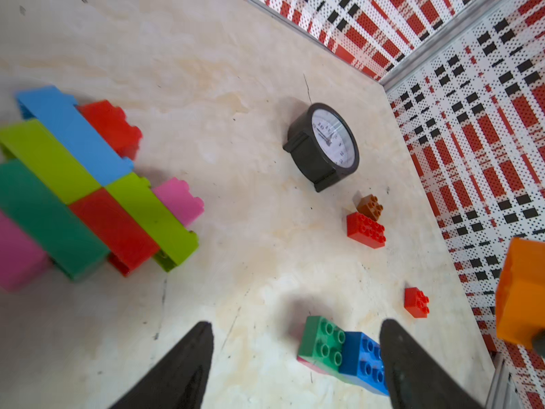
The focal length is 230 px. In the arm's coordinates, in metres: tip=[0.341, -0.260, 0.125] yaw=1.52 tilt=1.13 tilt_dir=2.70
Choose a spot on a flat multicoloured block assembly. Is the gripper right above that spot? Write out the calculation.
Flat multicoloured block assembly: pixel (71, 191)
Going straight down, the gripper lands at: (200, 337)
Gap right in the picture ~ -0.097 m
Gap up in the picture ~ 0.066 m
Picture right, in the arm's axes = (cos(yaw), sin(yaw)) = (cos(1.52), sin(1.52)) = (0.051, 0.999)
Picture up, in the arm's axes = (-sin(yaw), cos(yaw)) = (-0.999, 0.051)
Move = gap right * picture right + gap up * picture up = -0.097 * (0.051, 0.999) + 0.066 * (-0.999, 0.051) = (-0.071, -0.094) m
Target = tip + move = (0.341, -0.260) + (-0.071, -0.094) = (0.270, -0.354) m
Length of the move = sqrt((-0.071)**2 + (-0.094)**2) = 0.118 m
Lined up (within 0.02 m)? 0.118 >= 0.02, so no
